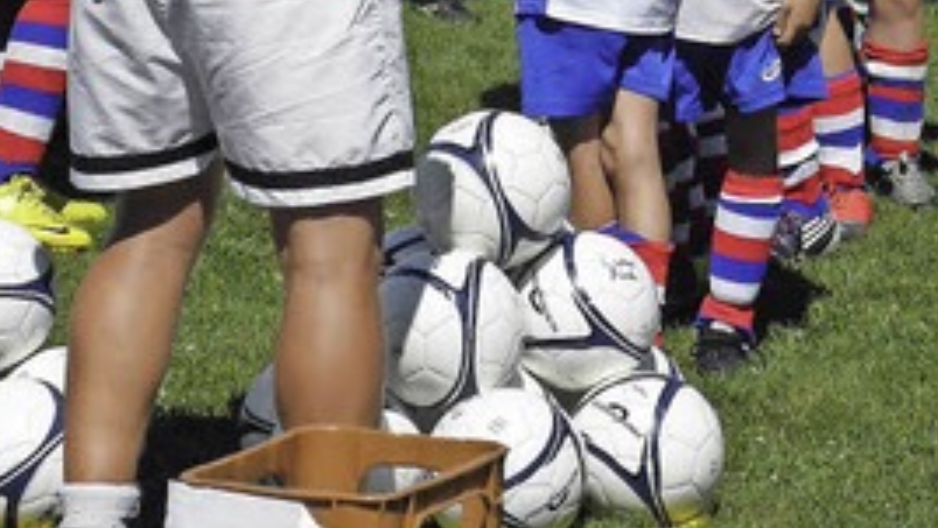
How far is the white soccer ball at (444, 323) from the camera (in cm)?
608.6
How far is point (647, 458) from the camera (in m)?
6.125
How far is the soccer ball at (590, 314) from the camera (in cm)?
635.2
